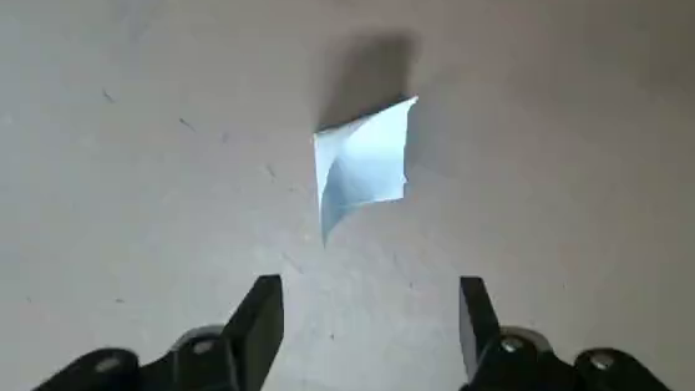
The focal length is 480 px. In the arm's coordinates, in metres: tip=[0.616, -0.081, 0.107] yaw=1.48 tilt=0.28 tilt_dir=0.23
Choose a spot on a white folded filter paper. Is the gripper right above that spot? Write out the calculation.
White folded filter paper: pixel (365, 162)
Where the gripper would land: (366, 169)
Offset right in the picture ~ 0.000 m
Offset up in the picture ~ 0.005 m
Picture right, in the arm's axes = (cos(yaw), sin(yaw)) = (cos(1.48), sin(1.48)) = (0.091, 0.996)
Picture up, in the arm's axes = (-sin(yaw), cos(yaw)) = (-0.996, 0.091)
Move = offset right * picture right + offset up * picture up = 0.000 * (0.091, 0.996) + 0.005 * (-0.996, 0.091) = (-0.005, 0.000) m
New position = tip + move = (0.616, -0.081) + (-0.005, 0.000) = (0.611, -0.081) m
Length of the move = sqrt((-0.005)**2 + 0.000**2) = 0.005 m
Lined up (within 0.02 m)? 0.005 < 0.02, so yes
